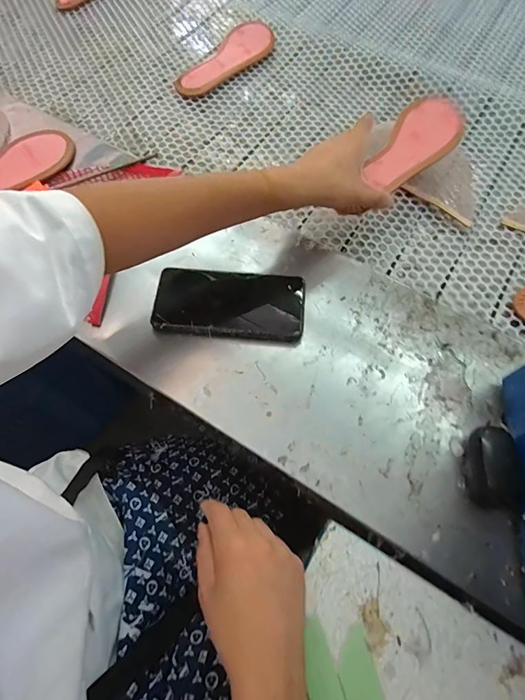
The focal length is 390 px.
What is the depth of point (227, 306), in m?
0.431
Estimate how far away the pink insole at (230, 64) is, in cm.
65.8
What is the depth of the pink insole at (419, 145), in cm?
47.9
